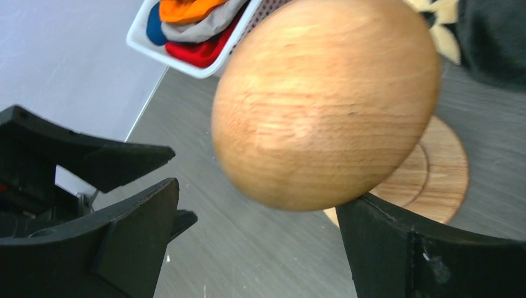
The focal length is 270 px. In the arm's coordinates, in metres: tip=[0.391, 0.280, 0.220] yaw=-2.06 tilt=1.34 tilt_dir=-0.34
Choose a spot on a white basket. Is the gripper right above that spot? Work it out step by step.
White basket: pixel (163, 57)
Spot straight below the gripper: (352, 230)
Gap right in the image ≈ -0.248 m
Gap up in the image ≈ 0.293 m
Image right, in the arm's axes = (cos(yaw), sin(yaw)) = (cos(-2.06), sin(-2.06)) = (-0.470, -0.883)
Image up, in the arm's axes = (-sin(yaw), cos(yaw)) = (0.883, -0.470)
Move = gap right × image right + gap up × image up = -0.248 × (-0.470, -0.883) + 0.293 × (0.883, -0.470) = (0.375, 0.081) m
Goal = tip + move = (0.391, 0.280) + (0.375, 0.081) = (0.766, 0.361) m
Length of the move = √(0.375² + 0.081²) = 0.384 m
Lined up (within 0.02 m)? 0.384 ≥ 0.02, so no
